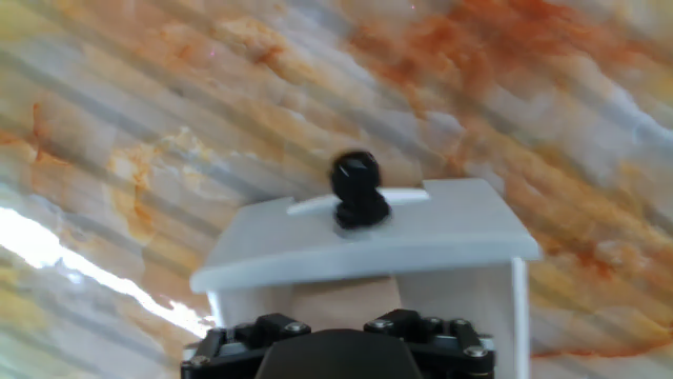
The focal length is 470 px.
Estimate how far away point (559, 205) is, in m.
0.313
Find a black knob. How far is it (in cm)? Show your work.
Location: (363, 210)
Edges: (351, 151), (364, 226)
Apparent size = sqrt((364 - 351)**2 + (226 - 151)**2) = 76 px
Real size ~ 3.8 cm
Depth = focal length * real size / apparent size = 470 * 3.8 / 76 = 23.5 cm
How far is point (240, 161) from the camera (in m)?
0.312
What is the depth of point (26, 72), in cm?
29.8
